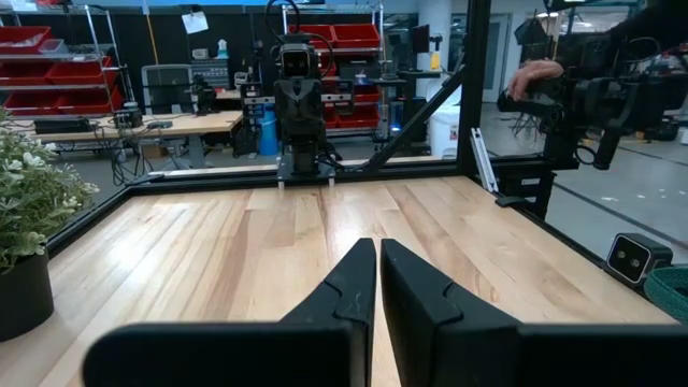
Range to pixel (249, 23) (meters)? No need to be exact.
4.77 m
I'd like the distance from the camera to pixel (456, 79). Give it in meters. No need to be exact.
0.73 m
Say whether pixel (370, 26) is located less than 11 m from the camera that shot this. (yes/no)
Yes
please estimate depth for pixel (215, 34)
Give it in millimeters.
4726 mm
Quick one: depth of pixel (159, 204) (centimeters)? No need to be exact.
67 cm
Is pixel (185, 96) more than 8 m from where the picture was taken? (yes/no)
No
